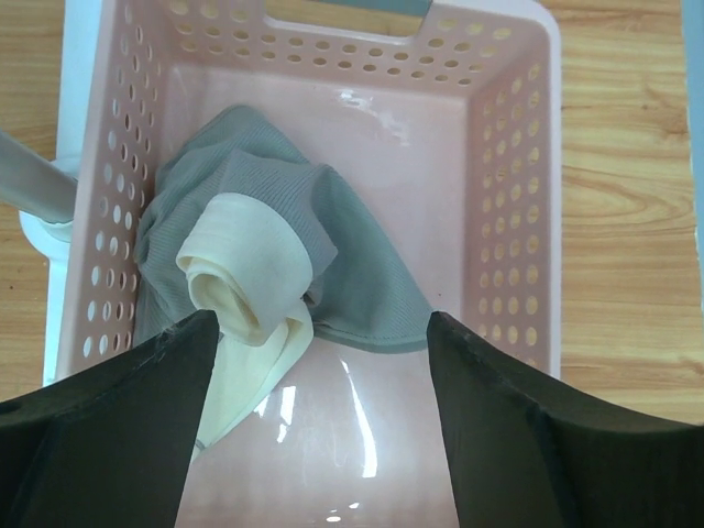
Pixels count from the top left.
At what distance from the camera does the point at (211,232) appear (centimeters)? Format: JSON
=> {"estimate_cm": 17.0}
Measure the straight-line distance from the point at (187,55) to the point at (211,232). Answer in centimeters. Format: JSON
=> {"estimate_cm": 15.2}
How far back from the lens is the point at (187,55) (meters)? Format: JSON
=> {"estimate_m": 0.267}
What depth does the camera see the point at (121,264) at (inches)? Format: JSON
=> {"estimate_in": 8.7}
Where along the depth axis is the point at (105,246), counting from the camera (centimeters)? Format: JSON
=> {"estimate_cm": 20.2}
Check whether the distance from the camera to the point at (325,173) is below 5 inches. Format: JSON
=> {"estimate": false}
